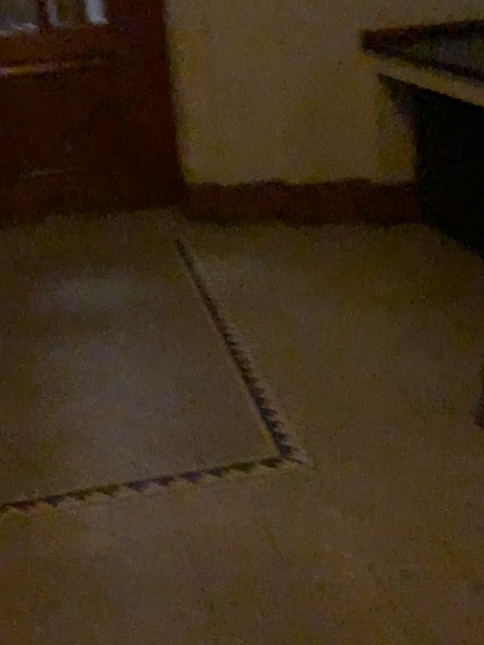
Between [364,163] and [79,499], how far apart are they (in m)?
2.72

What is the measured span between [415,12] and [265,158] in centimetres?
105

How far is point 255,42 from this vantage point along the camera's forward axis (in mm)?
4674

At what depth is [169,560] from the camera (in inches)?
92.0

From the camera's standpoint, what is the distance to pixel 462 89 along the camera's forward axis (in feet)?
13.0

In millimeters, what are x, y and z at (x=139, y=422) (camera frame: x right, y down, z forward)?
(-336, 326, 3021)

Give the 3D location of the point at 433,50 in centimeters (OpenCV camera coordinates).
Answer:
(91, -129, 436)

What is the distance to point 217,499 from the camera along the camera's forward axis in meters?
2.58

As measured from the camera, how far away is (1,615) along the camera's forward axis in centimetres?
217

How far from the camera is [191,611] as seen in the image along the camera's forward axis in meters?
2.15

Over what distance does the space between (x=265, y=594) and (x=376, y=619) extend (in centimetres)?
27

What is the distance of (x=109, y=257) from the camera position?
15.1ft

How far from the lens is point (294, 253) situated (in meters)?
4.47

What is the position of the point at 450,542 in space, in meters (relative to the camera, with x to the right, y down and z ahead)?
(0.51, 0.54, 2.32)

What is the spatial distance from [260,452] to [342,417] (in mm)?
311

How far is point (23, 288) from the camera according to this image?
4293 mm
